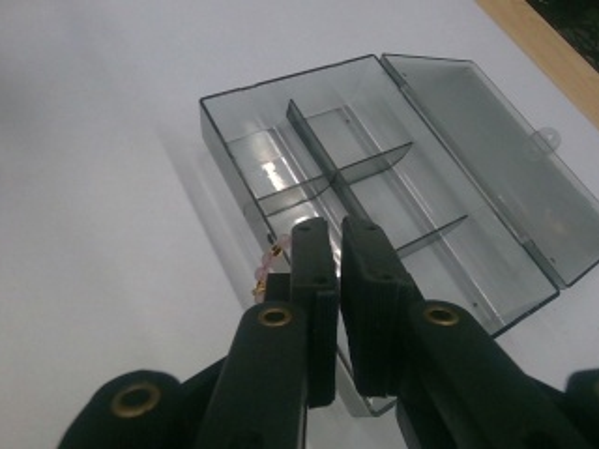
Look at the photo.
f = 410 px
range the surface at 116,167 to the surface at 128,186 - 1.5 centimeters.
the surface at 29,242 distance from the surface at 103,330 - 6.5 centimeters.
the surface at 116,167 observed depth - 24.3 centimeters.
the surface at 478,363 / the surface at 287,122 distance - 23.7 centimeters.
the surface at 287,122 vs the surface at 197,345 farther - The surface at 287,122.
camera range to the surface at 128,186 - 23.9 centimeters.
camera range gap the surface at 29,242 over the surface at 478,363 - 15.3 centimeters.
